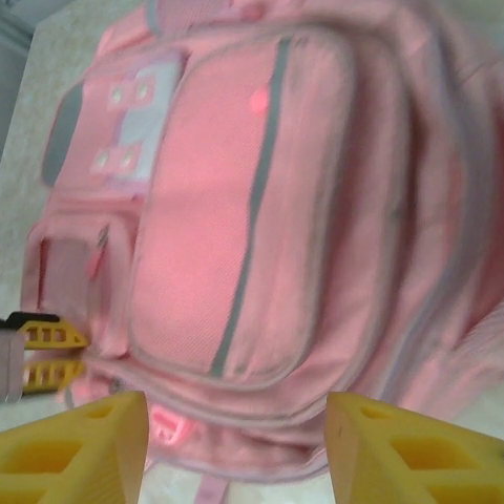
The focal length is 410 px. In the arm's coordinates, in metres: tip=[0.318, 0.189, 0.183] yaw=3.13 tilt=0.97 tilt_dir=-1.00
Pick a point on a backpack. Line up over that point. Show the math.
Backpack: pixel (310, 193)
Spot straight below the gripper: (423, 396)
Error right in the image: about -0.033 m
Error up in the image: about 0.107 m
Image right, in the arm's axes = (cos(yaw), sin(yaw)) = (cos(3.13), sin(3.13)) = (-1.000, 0.012)
Image up, in the arm's axes = (-sin(yaw), cos(yaw)) = (-0.012, -1.000)
Move = error right * image right + error up * image up = -0.033 * (-1.000, 0.012) + 0.107 * (-0.012, -1.000) = (0.032, -0.107) m
Goal = tip + move = (0.318, 0.189) + (0.032, -0.107) = (0.350, 0.082) m
Length of the move = sqrt(0.032^2 + (-0.107)^2) = 0.112 m
Lined up before moving (within 0.02 m)? 0.112 >= 0.02, so no
